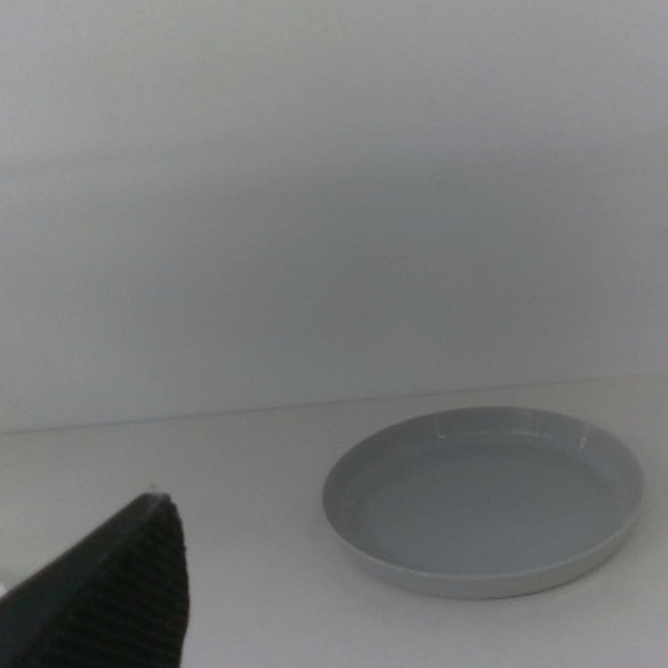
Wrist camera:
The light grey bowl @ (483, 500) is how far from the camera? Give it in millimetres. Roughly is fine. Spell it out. Five hundred four millimetres
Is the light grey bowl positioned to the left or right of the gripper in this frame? Right
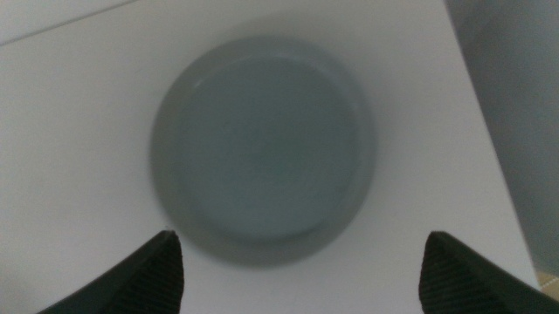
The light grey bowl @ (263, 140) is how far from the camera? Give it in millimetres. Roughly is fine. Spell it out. Three hundred twenty-six millimetres
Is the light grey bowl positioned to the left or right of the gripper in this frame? Left
